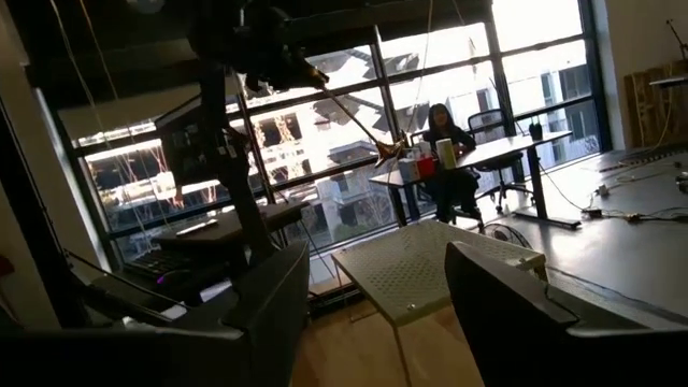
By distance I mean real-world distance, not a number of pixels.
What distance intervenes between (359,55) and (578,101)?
3159 mm

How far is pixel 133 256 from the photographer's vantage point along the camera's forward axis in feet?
11.688

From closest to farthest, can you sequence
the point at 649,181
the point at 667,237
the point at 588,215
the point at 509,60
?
the point at 667,237 < the point at 588,215 < the point at 649,181 < the point at 509,60

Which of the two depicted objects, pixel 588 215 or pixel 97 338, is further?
pixel 588 215

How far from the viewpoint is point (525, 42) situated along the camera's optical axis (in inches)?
177.24

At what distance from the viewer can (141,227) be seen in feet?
11.736

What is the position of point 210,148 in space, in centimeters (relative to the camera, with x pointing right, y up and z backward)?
(-29.7, 9.6, -73.6)

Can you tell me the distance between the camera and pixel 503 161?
11.737 feet

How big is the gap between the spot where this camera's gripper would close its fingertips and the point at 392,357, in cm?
54.2

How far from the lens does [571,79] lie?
4.704 metres

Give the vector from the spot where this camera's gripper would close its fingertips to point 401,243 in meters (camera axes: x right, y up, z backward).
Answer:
(0.085, -0.074, -0.550)

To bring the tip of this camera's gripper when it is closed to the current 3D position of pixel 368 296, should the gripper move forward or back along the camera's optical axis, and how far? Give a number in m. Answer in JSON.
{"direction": "forward", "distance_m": 0.384}

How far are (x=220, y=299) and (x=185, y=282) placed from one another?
1.162 metres

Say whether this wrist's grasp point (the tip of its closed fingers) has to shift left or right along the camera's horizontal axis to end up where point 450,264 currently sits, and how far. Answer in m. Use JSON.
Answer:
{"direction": "right", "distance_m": 0.019}

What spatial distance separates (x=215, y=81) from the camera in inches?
26.06

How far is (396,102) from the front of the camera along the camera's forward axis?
4.052 metres

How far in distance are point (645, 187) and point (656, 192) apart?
0.202 metres

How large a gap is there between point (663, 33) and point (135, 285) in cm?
641.2

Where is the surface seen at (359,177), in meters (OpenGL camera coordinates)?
(0.099, 0.185, -3.908)

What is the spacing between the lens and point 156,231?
3605 millimetres

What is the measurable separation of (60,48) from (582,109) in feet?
19.968

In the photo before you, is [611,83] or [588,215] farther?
[611,83]

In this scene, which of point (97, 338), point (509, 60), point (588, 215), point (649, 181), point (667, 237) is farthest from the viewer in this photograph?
point (509, 60)

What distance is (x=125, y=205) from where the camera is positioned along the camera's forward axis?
3537 millimetres

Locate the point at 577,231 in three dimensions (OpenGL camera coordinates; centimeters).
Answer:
(190.1, -31.2, -290.1)

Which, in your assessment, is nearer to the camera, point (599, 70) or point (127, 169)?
point (127, 169)

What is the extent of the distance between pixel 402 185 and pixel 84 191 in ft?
10.288
